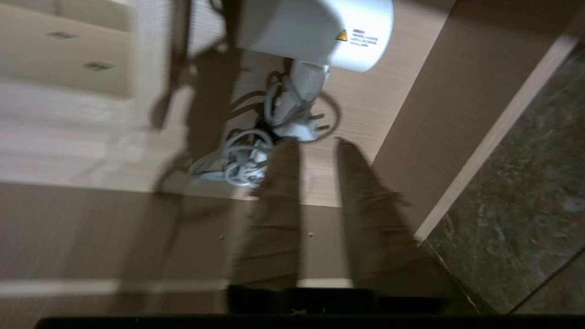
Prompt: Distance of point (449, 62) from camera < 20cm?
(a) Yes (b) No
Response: b

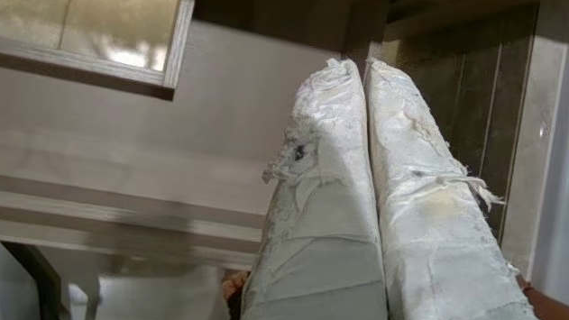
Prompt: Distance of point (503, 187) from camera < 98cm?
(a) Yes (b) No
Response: a

